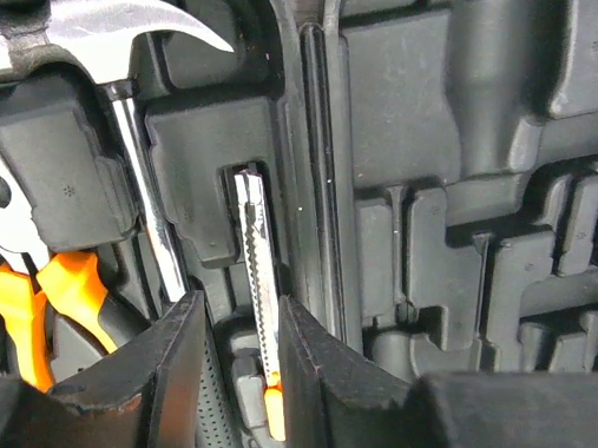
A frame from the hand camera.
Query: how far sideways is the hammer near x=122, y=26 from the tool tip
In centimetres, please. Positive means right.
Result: -3.2
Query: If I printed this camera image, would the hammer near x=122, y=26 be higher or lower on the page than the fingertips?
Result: higher
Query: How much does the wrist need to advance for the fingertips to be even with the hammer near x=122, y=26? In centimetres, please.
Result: 4.8
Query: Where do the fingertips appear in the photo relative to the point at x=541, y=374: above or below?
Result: above
